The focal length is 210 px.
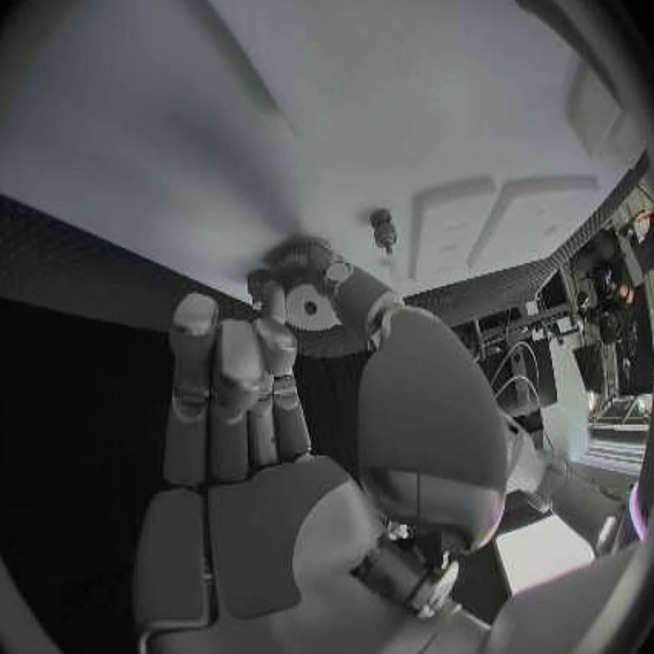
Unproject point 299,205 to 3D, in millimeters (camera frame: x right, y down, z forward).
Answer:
(-14, -53, 105)

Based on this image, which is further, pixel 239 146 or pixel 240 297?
pixel 240 297

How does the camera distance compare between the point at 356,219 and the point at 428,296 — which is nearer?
the point at 356,219

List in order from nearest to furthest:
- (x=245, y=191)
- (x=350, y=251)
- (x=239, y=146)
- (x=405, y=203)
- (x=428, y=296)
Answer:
(x=239, y=146) < (x=245, y=191) < (x=405, y=203) < (x=350, y=251) < (x=428, y=296)

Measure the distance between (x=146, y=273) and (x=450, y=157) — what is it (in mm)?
203

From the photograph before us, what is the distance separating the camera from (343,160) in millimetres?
84

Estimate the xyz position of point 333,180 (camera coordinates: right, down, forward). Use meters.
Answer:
(0.004, -0.058, 0.094)

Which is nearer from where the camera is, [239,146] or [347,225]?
[239,146]

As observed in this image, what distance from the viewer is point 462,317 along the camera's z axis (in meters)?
0.485

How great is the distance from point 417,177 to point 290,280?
0.303 ft

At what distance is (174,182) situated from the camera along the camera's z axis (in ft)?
0.227

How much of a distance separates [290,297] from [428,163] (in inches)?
4.11

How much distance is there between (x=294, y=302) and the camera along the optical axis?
0.460ft

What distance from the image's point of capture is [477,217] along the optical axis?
0.384ft

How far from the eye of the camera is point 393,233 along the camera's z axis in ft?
0.374

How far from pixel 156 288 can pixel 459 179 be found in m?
0.227

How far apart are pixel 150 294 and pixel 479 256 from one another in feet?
1.014

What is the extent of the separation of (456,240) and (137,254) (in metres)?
0.230

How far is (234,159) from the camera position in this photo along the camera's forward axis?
71mm

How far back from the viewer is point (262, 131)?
0.064m

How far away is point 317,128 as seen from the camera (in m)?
0.068

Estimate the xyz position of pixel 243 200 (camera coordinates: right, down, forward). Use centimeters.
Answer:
(-4.1, -5.1, 9.2)

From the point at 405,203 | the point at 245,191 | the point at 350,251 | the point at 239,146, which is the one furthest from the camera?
the point at 350,251
